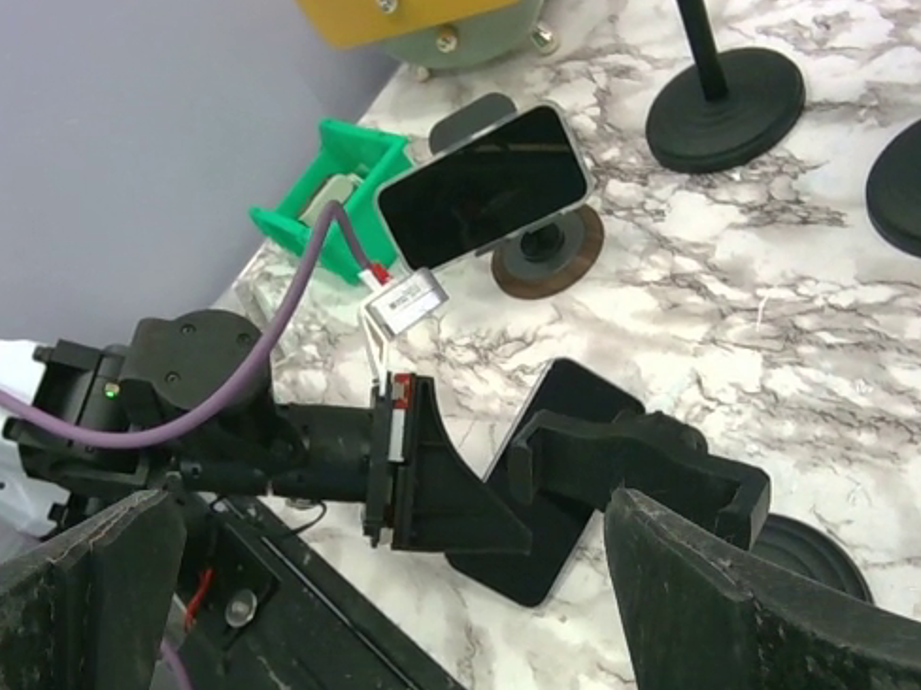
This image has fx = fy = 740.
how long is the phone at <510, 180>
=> 14.6cm
